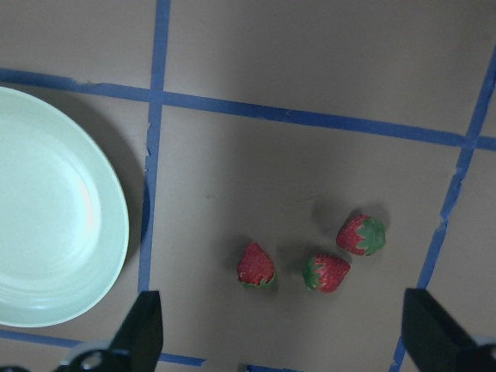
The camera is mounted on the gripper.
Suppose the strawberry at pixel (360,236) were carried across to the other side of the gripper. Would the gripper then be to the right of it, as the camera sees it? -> yes
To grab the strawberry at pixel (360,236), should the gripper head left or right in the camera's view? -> right
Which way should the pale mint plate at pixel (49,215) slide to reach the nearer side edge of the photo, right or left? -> left
